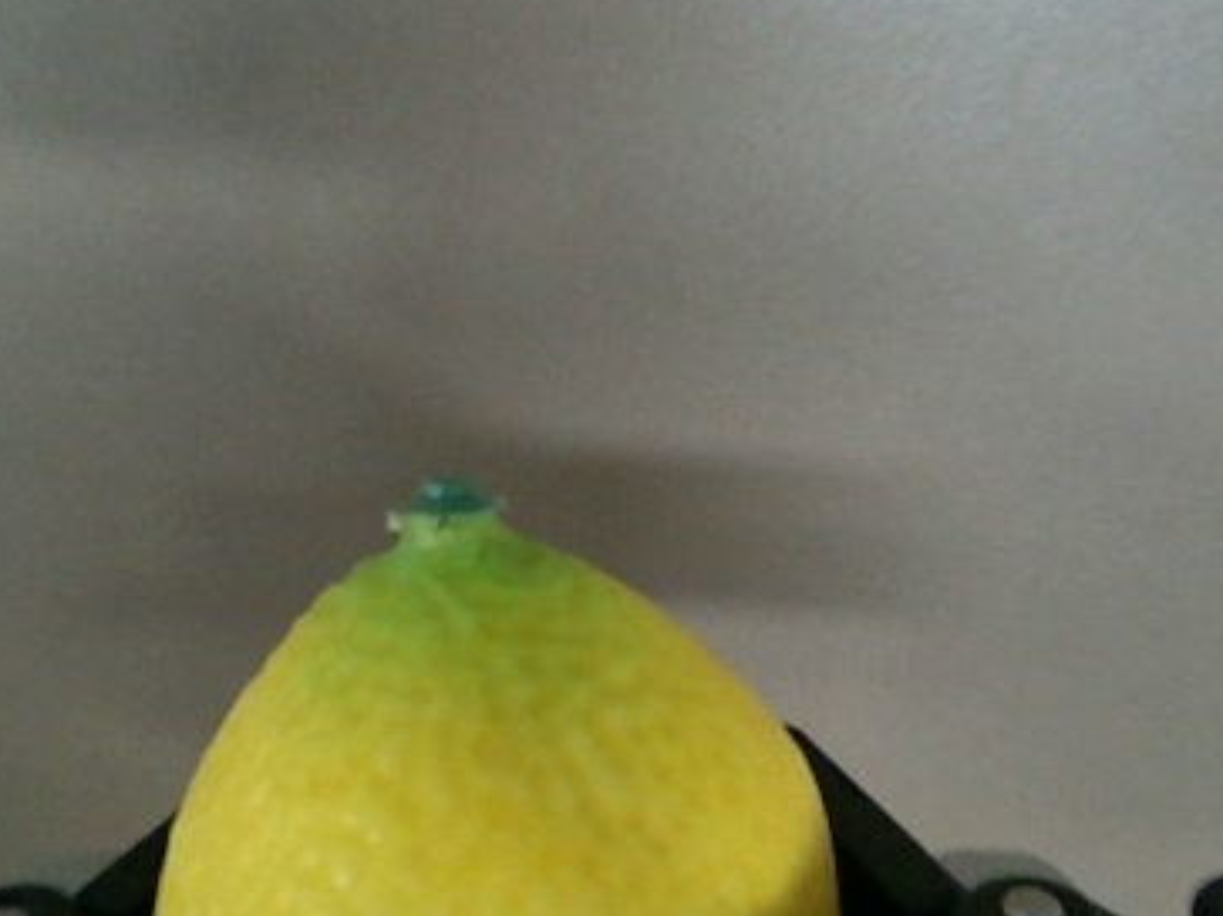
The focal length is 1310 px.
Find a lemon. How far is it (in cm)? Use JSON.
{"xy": [496, 830], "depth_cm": 9.8}
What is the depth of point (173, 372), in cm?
22.9
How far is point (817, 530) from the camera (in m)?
0.234
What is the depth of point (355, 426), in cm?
23.1
